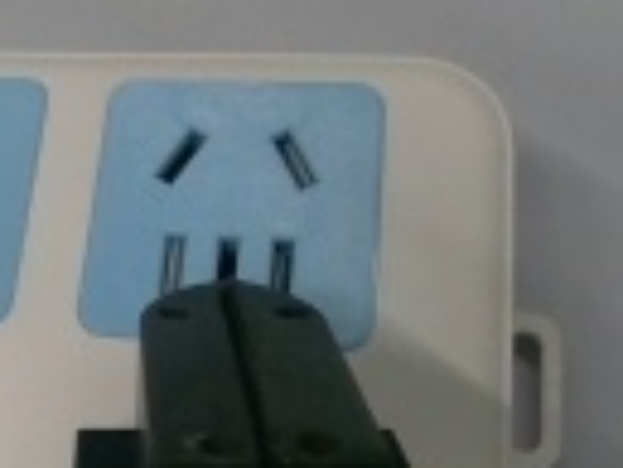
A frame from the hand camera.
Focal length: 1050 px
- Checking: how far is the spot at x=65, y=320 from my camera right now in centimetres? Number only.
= 12.0
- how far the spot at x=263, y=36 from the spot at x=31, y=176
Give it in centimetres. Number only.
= 5.5
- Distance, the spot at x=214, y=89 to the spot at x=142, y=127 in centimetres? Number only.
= 1.0
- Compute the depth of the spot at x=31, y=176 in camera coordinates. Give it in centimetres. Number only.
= 12.8
